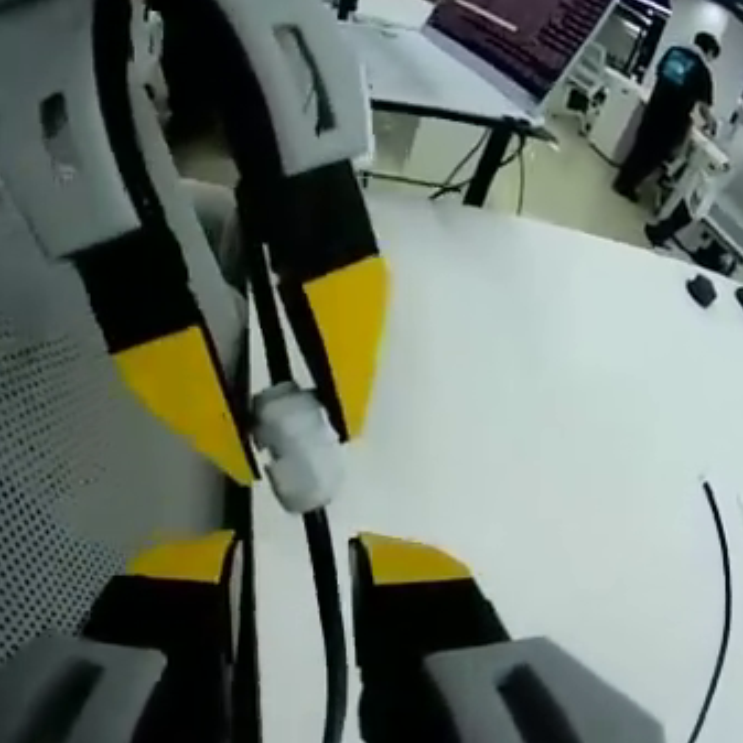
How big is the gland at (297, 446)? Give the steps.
Real size ≈ 3.1 cm
Edge pixels: (276, 384), (320, 509)
Size in the image = √((320 - 276)² + (509 - 384)²) = 133 px
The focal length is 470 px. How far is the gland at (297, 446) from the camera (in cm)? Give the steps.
Distance = focal length × real size / size in the image = 470 × 3.1 / 133 = 11.0 cm
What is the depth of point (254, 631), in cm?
22.6
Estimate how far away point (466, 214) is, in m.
0.56
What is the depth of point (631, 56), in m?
3.32
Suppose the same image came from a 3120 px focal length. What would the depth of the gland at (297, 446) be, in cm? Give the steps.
Distance = focal length × real size / size in the image = 3120 × 3.1 / 133 = 72.7 cm
